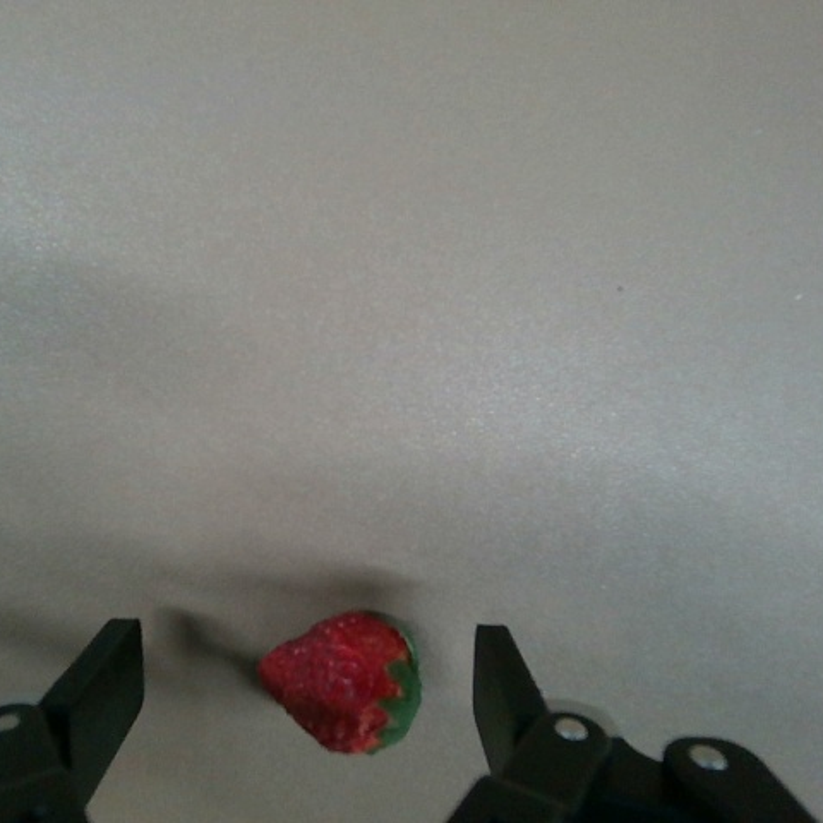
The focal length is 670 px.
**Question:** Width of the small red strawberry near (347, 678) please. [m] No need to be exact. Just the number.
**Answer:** 0.03

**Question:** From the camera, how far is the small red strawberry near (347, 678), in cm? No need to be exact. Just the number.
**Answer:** 15

